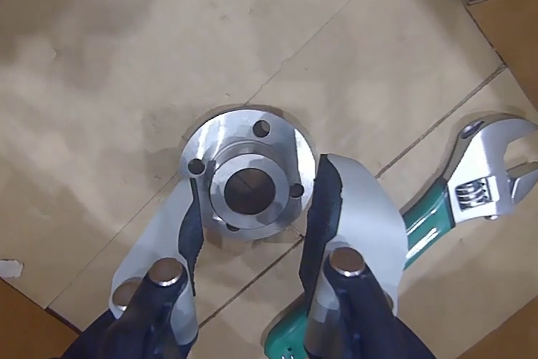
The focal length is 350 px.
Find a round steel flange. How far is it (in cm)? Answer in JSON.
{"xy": [244, 179], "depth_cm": 14.2}
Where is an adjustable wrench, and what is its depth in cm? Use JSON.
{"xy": [466, 195], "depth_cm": 14.6}
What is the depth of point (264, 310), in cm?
17.0
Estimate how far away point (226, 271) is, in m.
0.163
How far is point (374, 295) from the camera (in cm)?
7.9
